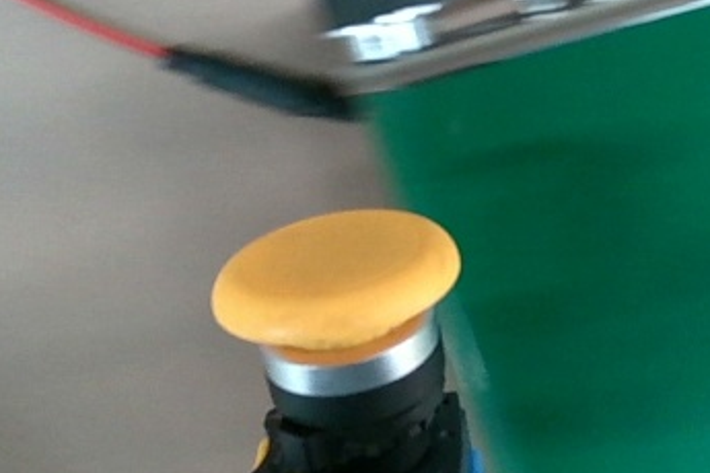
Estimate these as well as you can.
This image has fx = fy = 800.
Determine the physical width of the yellow button. (Unit: millimetres)
=> Approx. 36 mm.
What's the depth of the yellow button in this frame? (Unit: millimetres)
=> Approx. 117 mm.
